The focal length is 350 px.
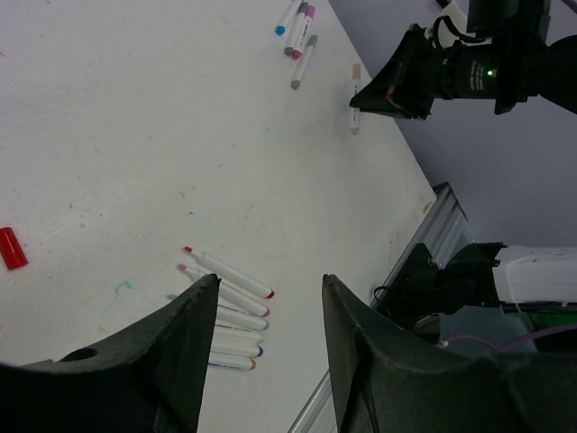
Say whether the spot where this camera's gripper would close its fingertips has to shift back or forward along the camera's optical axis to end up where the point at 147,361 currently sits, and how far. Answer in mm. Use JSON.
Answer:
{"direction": "back", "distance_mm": 77}

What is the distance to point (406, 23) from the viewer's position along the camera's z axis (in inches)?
24.15

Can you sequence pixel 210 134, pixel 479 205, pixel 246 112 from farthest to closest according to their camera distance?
1. pixel 479 205
2. pixel 246 112
3. pixel 210 134

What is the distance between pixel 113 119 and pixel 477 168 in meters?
0.637

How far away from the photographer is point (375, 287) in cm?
52.6

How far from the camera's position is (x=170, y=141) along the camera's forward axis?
1.206 ft

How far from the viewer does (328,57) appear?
0.586m

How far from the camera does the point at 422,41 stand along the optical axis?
0.410m

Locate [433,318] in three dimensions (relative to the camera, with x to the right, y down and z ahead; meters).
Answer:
(0.226, 0.161, 0.567)

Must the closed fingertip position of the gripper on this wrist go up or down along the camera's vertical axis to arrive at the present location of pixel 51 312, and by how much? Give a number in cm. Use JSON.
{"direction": "down", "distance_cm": 4.8}

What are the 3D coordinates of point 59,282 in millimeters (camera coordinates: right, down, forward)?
(-187, 51, 277)

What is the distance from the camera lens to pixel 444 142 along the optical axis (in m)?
0.693

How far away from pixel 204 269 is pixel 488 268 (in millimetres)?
340

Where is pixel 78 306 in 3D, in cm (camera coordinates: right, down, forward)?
(-17.4, 7.0, 28.2)

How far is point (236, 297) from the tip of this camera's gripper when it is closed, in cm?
23.3

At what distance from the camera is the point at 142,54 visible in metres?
0.371

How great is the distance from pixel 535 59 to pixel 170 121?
35.9cm

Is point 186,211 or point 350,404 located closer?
point 350,404

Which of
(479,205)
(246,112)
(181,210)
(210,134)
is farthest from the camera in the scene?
(479,205)

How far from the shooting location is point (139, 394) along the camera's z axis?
0.067 metres

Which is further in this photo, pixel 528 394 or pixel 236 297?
pixel 236 297

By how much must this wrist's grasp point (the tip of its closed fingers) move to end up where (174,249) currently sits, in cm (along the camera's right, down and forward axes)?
(-10.9, 0.5, 19.5)

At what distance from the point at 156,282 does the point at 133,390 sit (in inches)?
10.99

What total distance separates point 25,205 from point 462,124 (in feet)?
2.201

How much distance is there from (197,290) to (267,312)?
28.0cm

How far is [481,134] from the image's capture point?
25.38 inches

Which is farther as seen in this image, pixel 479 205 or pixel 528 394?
pixel 479 205
